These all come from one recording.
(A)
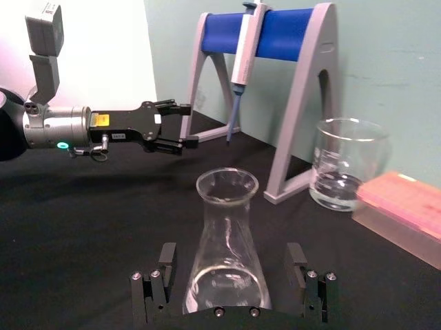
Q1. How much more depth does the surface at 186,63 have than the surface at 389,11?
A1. Looks like 18.8 inches.

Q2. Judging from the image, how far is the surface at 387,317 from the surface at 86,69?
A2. roughly 41.2 inches

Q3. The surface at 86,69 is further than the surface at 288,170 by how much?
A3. My estimate is 16.8 inches.

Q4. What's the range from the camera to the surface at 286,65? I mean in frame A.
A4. The camera is 20.9 inches from the surface at 286,65.

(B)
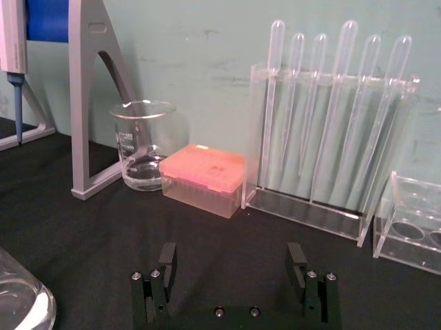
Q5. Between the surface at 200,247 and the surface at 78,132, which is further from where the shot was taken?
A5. The surface at 78,132 lies farther out.

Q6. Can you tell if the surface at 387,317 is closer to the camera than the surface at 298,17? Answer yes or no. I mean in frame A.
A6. yes

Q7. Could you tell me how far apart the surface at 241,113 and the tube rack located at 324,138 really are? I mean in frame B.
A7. It's about 4.8 inches.

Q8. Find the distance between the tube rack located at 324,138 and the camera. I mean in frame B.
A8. It's roughly 13.5 inches from the lens.

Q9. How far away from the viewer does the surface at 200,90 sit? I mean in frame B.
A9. That's 16.1 inches.

